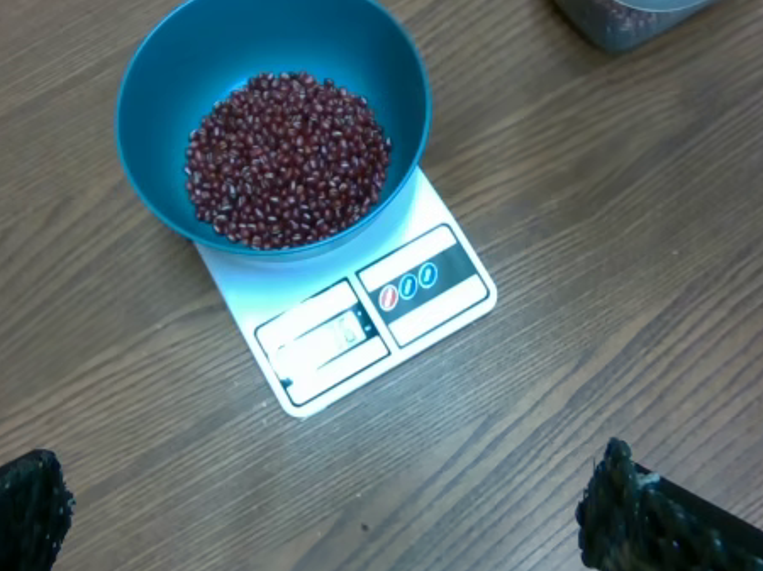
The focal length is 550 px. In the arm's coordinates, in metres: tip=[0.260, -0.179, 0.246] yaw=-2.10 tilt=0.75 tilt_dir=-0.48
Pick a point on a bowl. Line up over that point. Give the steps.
Bowl: at (253, 27)
Going straight down, the gripper lands at: (351, 463)
Offset right in the image ≈ -0.059 m
Offset up in the image ≈ 0.253 m
Image right, in the arm's axes = (cos(yaw), sin(yaw)) = (cos(-2.10), sin(-2.10)) = (-0.505, -0.863)
Image up, in the arm's axes = (-sin(yaw), cos(yaw)) = (0.863, -0.505)
Move = offset right × image right + offset up × image up = -0.059 × (-0.505, -0.863) + 0.253 × (0.863, -0.505) = (0.248, -0.077) m
New position = tip + move = (0.260, -0.179) + (0.248, -0.077) = (0.508, -0.256) m
Length of the move = √(0.248² + (-0.077)²) = 0.260 m
Already lined up (within 0.02 m)? 0.260 ≥ 0.02, so no
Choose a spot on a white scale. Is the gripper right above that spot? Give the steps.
White scale: at (339, 312)
Going straight down, the gripper lands at: (351, 463)
Offset right in the image ≈ -0.007 m
Offset up in the image ≈ 0.090 m
Image right, in the arm's axes = (cos(yaw), sin(yaw)) = (cos(-2.10), sin(-2.10)) = (-0.505, -0.863)
Image up, in the arm's axes = (-sin(yaw), cos(yaw)) = (0.863, -0.505)
Move = offset right × image right + offset up × image up = -0.007 × (-0.505, -0.863) + 0.090 × (0.863, -0.505) = (0.081, -0.039) m
New position = tip + move = (0.260, -0.179) + (0.081, -0.039) = (0.341, -0.218) m
Length of the move = √(0.081² + (-0.039)²) = 0.090 m
Lined up (within 0.02 m)? 0.090 ≥ 0.02, so no
